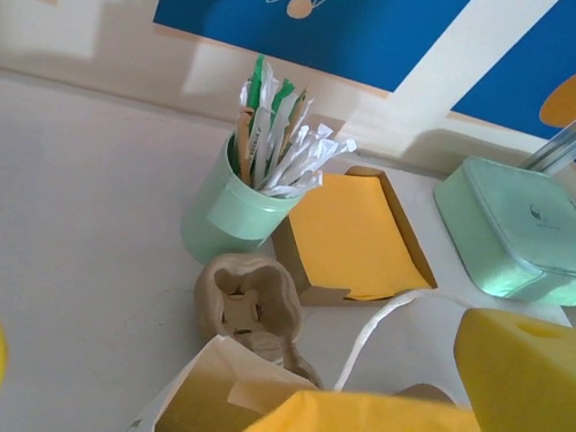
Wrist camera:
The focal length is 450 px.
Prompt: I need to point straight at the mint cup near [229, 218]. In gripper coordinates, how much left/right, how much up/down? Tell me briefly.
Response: It's 0.5 cm to the right and 19.6 cm down.

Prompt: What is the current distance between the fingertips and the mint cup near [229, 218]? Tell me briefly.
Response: The fingertips are 40.7 cm from the mint cup near [229, 218].

